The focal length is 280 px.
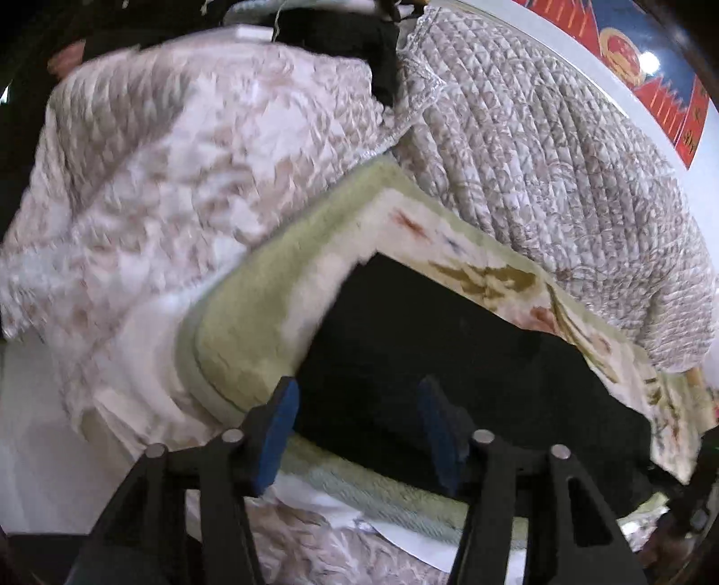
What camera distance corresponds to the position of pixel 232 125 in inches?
5.93

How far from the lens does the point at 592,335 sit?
0.411 meters

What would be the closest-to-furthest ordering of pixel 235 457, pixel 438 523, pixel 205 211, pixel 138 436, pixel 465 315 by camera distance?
pixel 235 457
pixel 138 436
pixel 438 523
pixel 205 211
pixel 465 315

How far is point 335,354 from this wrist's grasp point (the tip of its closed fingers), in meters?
0.046

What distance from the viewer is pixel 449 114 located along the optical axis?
0.393m

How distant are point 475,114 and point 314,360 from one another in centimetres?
51.6

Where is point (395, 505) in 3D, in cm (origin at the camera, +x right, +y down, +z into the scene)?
(2.4, 11.6, 13.3)

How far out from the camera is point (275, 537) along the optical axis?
10.7cm

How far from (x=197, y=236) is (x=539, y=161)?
0.588 metres

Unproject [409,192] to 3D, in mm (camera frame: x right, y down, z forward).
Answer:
(89, -192, 421)

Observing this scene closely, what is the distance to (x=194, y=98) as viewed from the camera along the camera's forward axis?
121 millimetres

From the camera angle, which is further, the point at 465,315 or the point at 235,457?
the point at 465,315

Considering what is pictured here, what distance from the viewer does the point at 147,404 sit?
118mm

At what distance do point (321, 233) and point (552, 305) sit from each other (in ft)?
1.263

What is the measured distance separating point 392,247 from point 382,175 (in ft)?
0.591

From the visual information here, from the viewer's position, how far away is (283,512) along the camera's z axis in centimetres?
11.7

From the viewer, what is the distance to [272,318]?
175 millimetres

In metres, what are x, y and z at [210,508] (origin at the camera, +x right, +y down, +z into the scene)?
(-0.034, 0.047, 0.046)

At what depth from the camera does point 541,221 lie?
456mm

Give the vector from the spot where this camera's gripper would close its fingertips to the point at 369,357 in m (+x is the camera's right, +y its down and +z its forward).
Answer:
(0.009, -0.003, 0.050)

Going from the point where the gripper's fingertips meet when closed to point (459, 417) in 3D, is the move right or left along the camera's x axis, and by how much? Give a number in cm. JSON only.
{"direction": "right", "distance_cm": 3.6}

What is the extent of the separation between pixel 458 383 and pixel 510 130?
49.5 centimetres

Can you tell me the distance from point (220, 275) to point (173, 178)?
81 mm

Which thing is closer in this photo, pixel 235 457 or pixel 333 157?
pixel 235 457

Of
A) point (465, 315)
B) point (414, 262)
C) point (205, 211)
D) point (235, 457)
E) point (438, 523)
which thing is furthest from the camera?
point (414, 262)

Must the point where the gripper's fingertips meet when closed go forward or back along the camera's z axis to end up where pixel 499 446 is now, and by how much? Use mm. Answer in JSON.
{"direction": "back", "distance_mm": 63}

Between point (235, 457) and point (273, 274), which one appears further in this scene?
point (273, 274)
